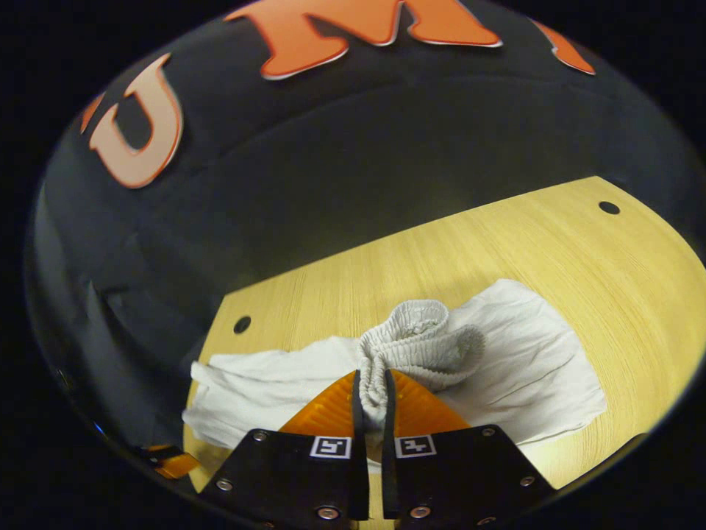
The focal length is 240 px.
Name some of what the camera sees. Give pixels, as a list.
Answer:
- gathered waist (422, 338)
- trousers (521, 375)

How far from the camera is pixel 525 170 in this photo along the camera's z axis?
16.24 inches

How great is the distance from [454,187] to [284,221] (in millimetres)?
388

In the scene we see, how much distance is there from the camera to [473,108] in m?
0.316

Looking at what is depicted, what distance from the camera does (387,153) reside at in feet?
1.348

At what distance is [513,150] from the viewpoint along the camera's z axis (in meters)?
0.380

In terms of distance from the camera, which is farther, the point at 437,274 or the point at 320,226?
the point at 320,226

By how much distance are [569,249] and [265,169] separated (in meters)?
0.573

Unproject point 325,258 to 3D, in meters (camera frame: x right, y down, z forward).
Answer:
(-0.064, -0.016, 0.541)

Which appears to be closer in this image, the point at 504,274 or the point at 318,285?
the point at 504,274

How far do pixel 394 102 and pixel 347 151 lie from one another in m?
0.143

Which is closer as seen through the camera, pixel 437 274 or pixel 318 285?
pixel 437 274

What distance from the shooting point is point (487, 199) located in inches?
18.47

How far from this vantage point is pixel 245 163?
405 mm

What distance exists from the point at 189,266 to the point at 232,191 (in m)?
0.306

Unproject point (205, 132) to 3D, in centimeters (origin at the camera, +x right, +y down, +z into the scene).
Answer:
(-29.8, -29.8, 32.6)

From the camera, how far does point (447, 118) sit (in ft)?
1.126

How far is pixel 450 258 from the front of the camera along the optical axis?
0.352 meters
